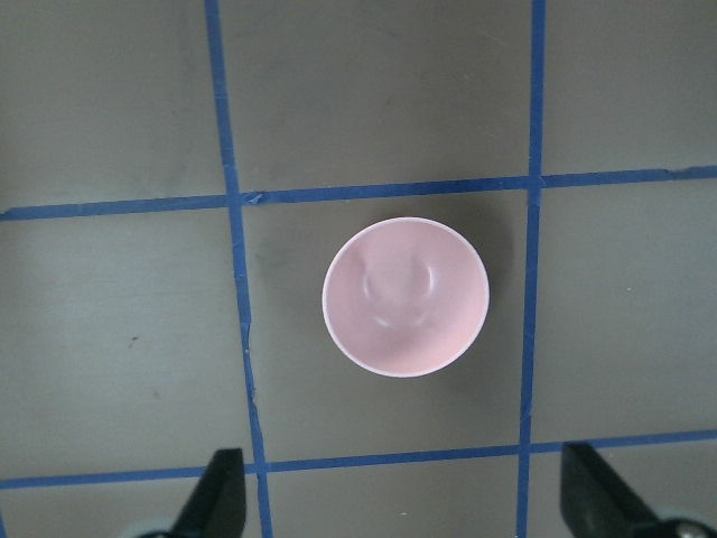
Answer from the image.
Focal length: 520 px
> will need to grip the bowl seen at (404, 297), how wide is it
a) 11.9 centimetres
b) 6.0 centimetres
a
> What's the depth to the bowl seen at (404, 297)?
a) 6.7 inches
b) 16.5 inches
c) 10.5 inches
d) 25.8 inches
b
